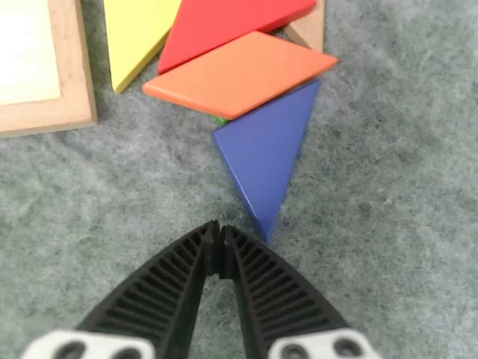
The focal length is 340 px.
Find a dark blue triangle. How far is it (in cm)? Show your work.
Location: (265, 157)
Opposite edges: (212, 134), (294, 161)
Size in pixels = sqrt((294 - 212)**2 + (161 - 134)**2) = 86 px
Real size ~ 3.3 cm
Depth = focal length * real size / size in pixels = 340 * 3.3 / 86 = 13.0 cm
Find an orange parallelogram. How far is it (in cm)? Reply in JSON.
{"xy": [239, 75], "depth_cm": 12.5}
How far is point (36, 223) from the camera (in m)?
0.13
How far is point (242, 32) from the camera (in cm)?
12.8
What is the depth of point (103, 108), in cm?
13.4
